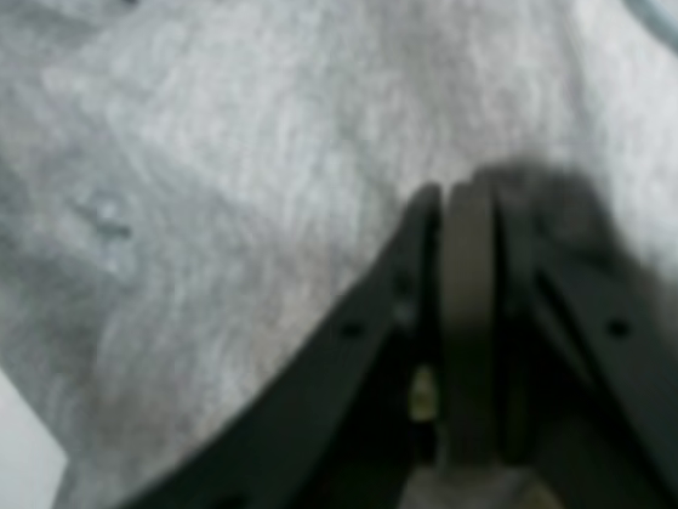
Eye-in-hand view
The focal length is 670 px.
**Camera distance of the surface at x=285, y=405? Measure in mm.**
73

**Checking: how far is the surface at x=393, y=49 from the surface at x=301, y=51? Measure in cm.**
2.2

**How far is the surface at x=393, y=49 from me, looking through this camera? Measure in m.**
0.126

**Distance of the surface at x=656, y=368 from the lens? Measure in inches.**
2.7

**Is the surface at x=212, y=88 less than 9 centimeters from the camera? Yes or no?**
no

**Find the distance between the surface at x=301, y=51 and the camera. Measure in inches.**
5.5

